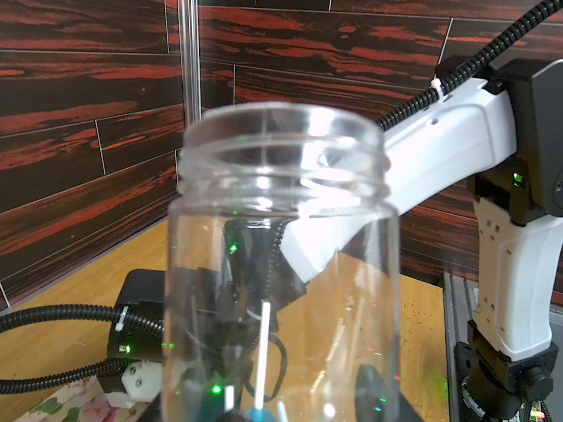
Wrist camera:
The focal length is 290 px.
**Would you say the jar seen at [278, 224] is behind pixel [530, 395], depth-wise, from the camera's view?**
No

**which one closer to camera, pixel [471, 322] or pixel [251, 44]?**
Pixel [471, 322]

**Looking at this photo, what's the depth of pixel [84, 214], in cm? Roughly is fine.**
59 centimeters

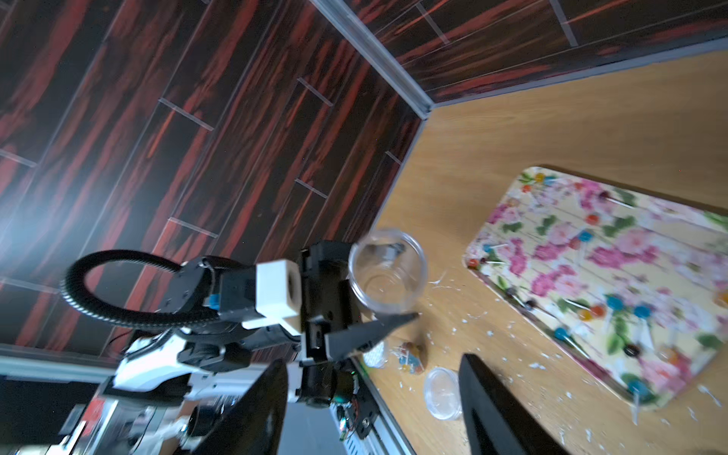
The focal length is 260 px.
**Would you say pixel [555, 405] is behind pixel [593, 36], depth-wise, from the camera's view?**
No

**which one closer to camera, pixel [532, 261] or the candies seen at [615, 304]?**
The candies seen at [615, 304]

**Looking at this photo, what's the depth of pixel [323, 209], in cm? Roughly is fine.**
81 centimeters

